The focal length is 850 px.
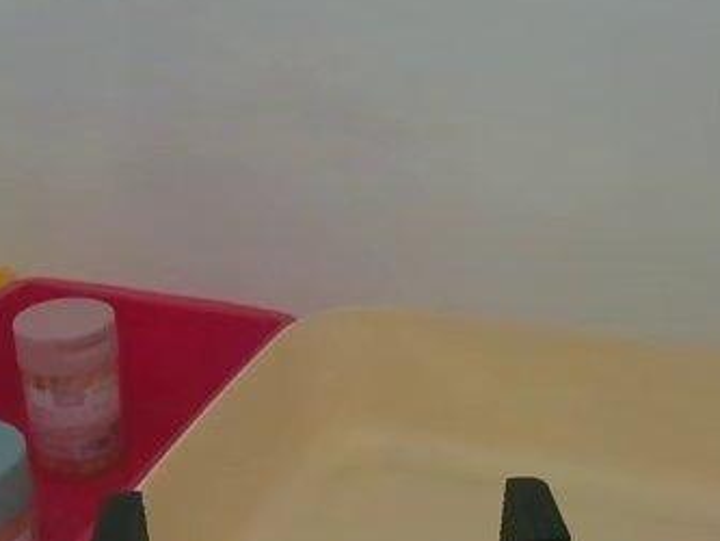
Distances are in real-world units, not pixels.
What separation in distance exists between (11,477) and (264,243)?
247 millimetres

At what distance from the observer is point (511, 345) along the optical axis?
0.409 m

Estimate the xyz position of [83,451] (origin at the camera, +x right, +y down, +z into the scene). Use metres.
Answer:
(-0.132, 0.086, 0.392)

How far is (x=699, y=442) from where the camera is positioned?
0.397 metres

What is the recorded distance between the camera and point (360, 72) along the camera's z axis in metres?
0.450

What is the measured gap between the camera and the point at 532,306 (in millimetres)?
467

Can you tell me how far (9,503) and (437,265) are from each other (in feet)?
0.882

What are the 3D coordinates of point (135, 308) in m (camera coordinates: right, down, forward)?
(-0.120, 0.020, 0.445)

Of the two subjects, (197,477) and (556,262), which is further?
(556,262)

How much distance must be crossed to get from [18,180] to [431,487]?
32.5 cm

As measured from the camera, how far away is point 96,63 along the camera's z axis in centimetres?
48.9

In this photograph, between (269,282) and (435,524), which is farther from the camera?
(269,282)

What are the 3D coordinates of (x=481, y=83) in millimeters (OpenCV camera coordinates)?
(59, -92, 437)

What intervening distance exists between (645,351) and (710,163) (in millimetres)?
101

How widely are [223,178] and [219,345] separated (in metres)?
0.108

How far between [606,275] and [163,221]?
0.839 ft

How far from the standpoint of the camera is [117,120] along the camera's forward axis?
49.8 centimetres

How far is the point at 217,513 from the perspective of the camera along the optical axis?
33.1 cm

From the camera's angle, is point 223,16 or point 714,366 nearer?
point 714,366

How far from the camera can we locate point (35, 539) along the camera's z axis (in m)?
0.298

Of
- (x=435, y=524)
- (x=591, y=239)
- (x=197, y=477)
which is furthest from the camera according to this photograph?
(x=591, y=239)

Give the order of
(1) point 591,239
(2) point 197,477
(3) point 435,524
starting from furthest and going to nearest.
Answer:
(1) point 591,239 > (3) point 435,524 > (2) point 197,477

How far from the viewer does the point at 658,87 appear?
42.0cm
